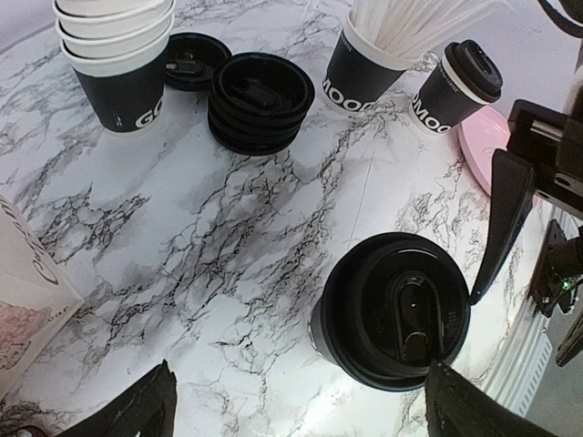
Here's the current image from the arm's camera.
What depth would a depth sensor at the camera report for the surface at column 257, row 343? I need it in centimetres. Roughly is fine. 23 cm
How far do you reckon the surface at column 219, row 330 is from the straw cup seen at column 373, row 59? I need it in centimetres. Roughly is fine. 27 cm
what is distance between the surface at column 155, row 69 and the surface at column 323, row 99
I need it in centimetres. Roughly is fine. 20 cm
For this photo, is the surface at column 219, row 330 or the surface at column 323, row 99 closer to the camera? the surface at column 219, row 330
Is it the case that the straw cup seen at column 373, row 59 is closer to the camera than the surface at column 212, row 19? yes
